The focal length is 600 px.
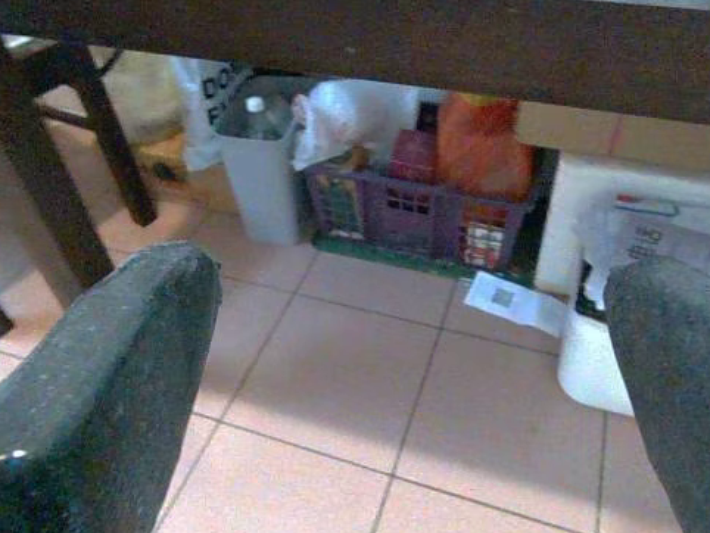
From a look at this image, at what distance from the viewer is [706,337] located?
0.073m

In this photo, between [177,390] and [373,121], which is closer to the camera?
[177,390]

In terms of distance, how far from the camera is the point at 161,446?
8.0 cm

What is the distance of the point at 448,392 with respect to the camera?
934mm

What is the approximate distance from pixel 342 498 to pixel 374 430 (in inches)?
4.31

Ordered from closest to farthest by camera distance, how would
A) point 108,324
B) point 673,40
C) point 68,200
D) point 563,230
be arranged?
point 108,324 → point 673,40 → point 68,200 → point 563,230

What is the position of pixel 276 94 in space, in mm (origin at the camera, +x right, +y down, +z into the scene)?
(-143, -313, 1078)

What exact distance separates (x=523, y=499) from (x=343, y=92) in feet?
2.301

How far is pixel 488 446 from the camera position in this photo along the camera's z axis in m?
0.871

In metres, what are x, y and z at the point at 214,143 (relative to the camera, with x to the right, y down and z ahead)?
(-0.265, -0.233, 1.126)

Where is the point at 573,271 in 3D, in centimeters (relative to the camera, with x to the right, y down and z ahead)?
(36.6, 0.9, 98.3)

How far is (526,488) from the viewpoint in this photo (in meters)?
0.826

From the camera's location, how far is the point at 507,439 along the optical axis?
87.5 cm

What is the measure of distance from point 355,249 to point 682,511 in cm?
107.6

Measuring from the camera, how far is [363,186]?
41.47 inches

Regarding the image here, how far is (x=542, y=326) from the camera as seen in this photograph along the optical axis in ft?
3.280

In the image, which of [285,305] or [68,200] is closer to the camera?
[68,200]

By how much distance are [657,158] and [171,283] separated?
896 millimetres

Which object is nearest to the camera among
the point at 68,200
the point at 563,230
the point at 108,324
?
the point at 108,324

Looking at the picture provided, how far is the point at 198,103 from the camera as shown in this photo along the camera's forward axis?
1073mm

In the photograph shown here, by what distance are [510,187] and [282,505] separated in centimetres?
60.0

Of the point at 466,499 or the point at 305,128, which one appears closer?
the point at 466,499

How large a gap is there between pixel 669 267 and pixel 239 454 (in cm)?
87.7
